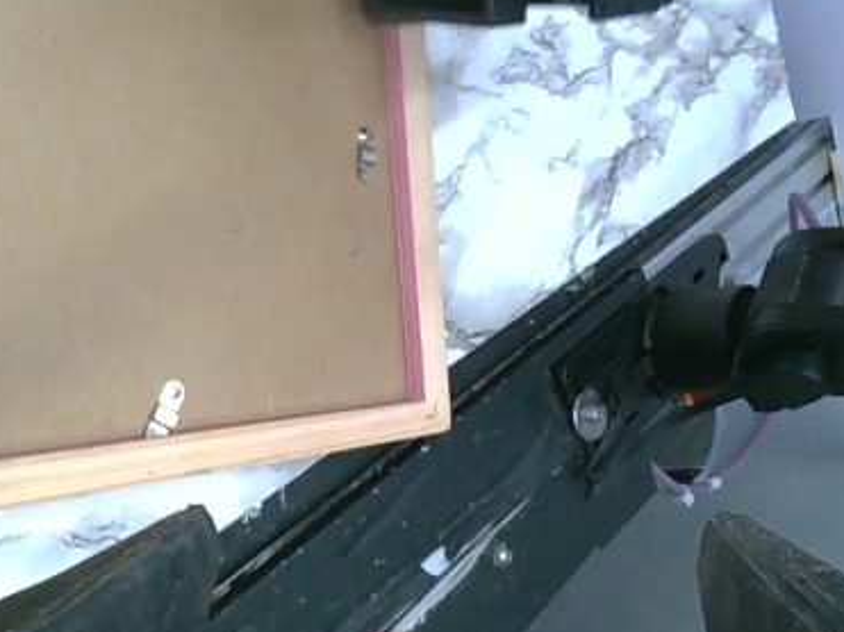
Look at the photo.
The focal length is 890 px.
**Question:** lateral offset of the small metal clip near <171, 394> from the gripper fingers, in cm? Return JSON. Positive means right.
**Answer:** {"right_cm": -11.4}

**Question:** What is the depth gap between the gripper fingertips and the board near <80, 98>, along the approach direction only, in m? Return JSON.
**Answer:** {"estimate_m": 0.195}

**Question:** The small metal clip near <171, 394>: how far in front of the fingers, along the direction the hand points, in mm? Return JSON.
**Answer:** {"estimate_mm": 136}

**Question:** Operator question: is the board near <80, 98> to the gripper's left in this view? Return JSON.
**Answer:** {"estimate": true}

